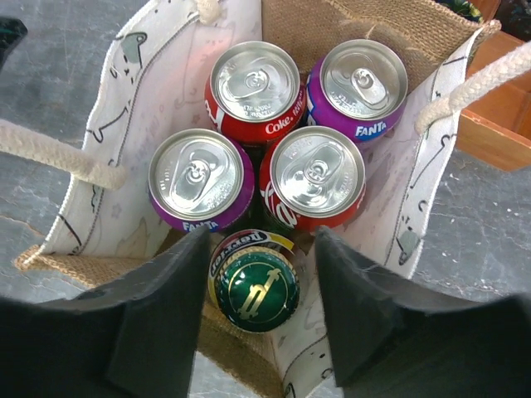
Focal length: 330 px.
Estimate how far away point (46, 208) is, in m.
0.29
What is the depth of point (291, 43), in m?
0.23
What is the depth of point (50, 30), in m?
0.33
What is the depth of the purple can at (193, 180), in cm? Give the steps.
Real span ≈ 5.9 cm
Edge pixels: (148, 180), (254, 180)
Span in the image = 254 − 148 = 106 px
Distance = focal length × real span / span in the image = 330 × 5.9 / 106 = 18.4 cm
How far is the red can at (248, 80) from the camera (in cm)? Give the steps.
Real span ≈ 6.2 cm
Edge pixels: (236, 46), (271, 141)
Span in the image = √((271 − 236)² + (141 − 46)²) = 101 px
Distance = focal length × real span / span in the image = 330 × 6.2 / 101 = 20.3 cm
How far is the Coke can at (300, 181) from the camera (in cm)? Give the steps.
Real span ≈ 6.2 cm
Edge pixels: (260, 191), (364, 166)
Span in the image = √((364 − 260)² + (191 − 166)²) = 107 px
Distance = focal length × real span / span in the image = 330 × 6.2 / 107 = 19.1 cm
